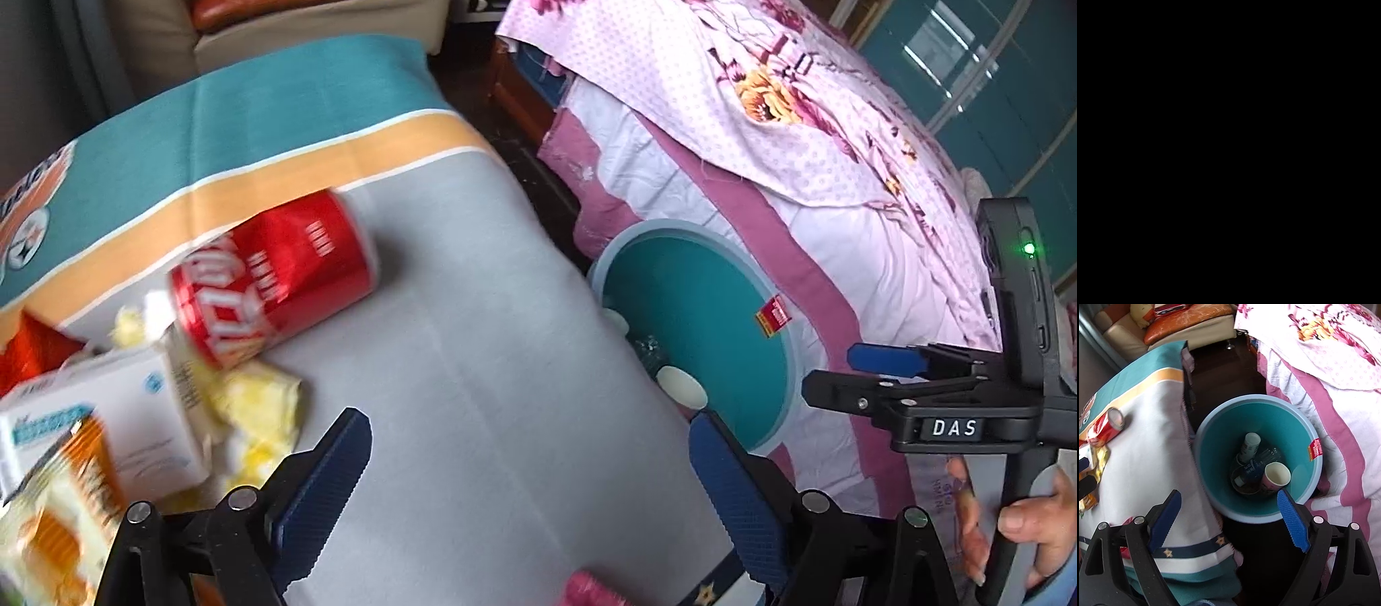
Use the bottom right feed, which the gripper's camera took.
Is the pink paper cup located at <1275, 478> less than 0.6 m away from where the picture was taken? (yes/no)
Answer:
yes
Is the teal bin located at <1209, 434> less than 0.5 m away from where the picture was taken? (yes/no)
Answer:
yes
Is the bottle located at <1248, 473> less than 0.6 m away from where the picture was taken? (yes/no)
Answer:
yes
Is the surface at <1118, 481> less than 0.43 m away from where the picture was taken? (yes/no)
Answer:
yes
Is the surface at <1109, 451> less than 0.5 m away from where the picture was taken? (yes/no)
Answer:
yes
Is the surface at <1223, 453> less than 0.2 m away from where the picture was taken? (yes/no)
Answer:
no
